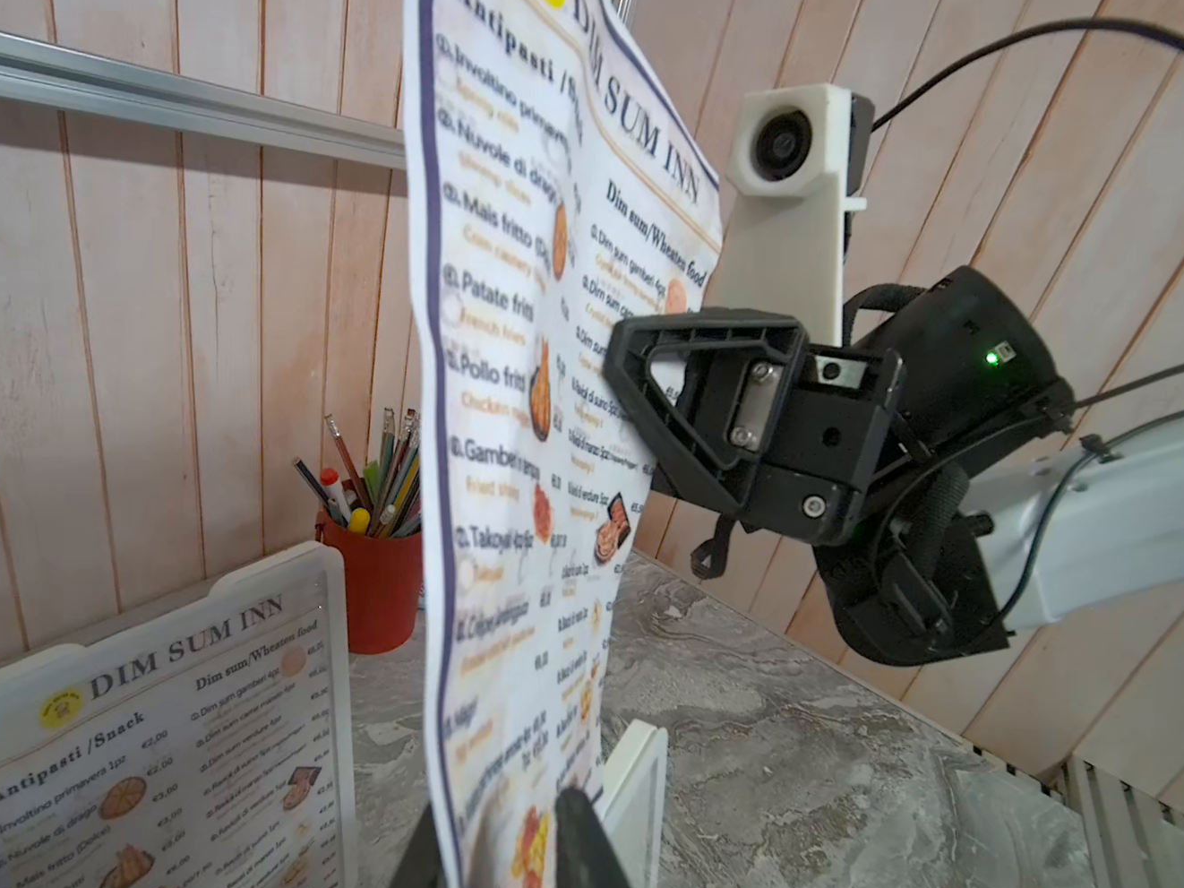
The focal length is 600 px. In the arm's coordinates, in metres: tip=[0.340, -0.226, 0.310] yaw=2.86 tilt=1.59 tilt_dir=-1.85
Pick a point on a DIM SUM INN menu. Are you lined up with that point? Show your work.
DIM SUM INN menu: at (137, 796)
Where the gripper would land if lowered straight down: (498, 851)
Gap right in the picture: about -0.121 m
Gap up in the picture: about 0.096 m
Picture right, in the arm's axes = (cos(yaw), sin(yaw)) = (cos(2.86), sin(2.86)) = (-0.961, 0.278)
Picture up, in the arm's axes = (-sin(yaw), cos(yaw)) = (-0.278, -0.961)
Move = gap right * picture right + gap up * picture up = -0.121 * (-0.961, 0.278) + 0.096 * (-0.278, -0.961) = (0.090, -0.126) m
Goal = tip + move = (0.340, -0.226) + (0.090, -0.126) = (0.430, -0.352) m
Distance to move = sqrt(0.090^2 + (-0.126)^2) = 0.155 m
Lined up (within 0.02 m)? 0.155 >= 0.02, so no
